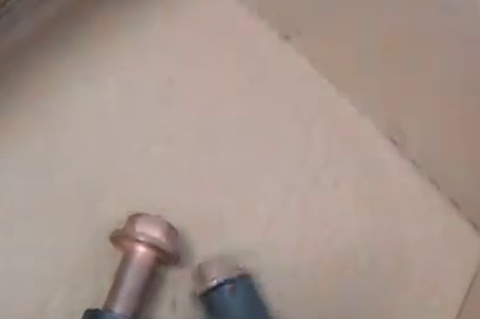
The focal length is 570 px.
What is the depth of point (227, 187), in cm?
19.1
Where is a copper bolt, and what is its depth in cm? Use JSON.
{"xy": [146, 241], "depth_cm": 16.0}
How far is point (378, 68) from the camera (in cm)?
21.0
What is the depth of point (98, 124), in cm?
17.5
